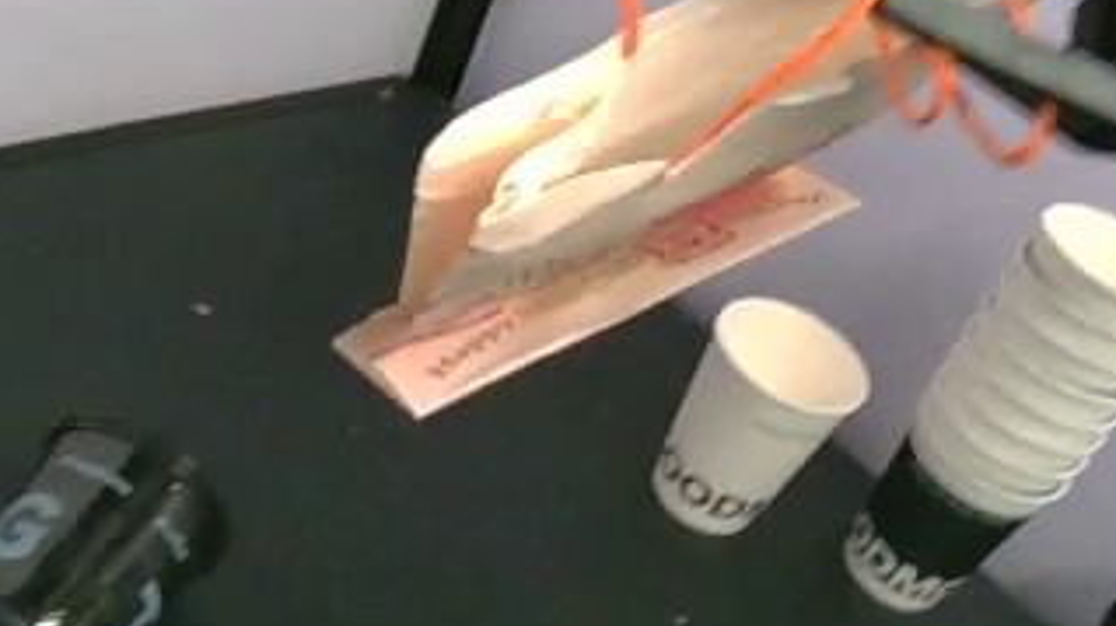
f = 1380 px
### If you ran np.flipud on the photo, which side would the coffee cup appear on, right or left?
Right

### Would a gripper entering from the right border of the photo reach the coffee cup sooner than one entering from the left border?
Yes

